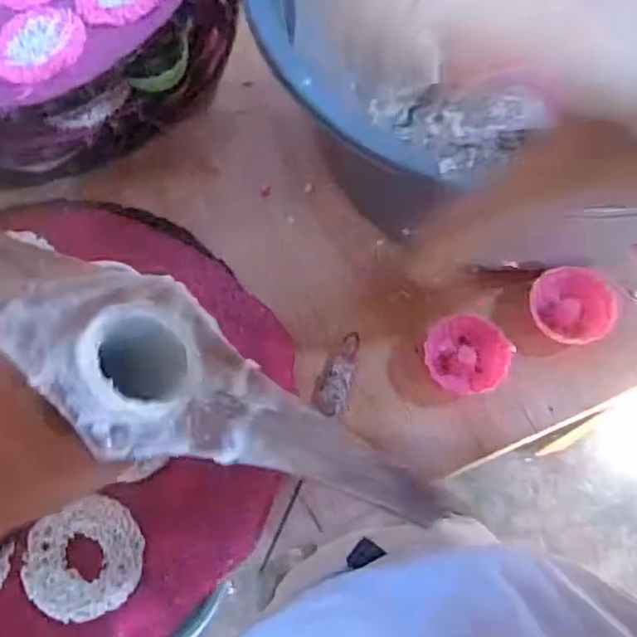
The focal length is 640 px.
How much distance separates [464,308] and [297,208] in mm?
167

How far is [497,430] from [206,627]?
24.6cm

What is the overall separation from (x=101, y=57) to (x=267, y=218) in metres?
0.183

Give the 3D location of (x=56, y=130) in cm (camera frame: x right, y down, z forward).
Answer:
(-21.2, -15.2, 51.7)

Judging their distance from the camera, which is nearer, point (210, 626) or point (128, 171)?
point (210, 626)

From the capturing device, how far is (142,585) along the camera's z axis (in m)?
0.435

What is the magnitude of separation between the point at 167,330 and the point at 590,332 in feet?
1.194

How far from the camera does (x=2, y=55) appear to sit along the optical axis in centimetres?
52.1

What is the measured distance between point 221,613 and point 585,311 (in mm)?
345

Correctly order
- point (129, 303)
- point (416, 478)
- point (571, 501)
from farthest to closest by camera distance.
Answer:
point (571, 501) > point (416, 478) > point (129, 303)

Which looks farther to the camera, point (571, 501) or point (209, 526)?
point (571, 501)

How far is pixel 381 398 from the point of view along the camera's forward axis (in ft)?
1.604

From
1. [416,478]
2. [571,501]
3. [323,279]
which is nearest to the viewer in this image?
[416,478]

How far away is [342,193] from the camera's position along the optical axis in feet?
1.817

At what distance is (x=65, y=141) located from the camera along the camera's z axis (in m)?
0.527

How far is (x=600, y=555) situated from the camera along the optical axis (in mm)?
1294

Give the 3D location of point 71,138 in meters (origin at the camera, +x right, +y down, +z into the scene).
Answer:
(-0.204, -0.149, 0.526)

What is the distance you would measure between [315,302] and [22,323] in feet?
1.073

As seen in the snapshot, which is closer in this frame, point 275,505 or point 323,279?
point 275,505

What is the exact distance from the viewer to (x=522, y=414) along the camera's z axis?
0.476 metres

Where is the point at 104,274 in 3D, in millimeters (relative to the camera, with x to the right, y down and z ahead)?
(-79, -16, 234)

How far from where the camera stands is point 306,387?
1.599ft

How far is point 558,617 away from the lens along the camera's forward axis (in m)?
0.272
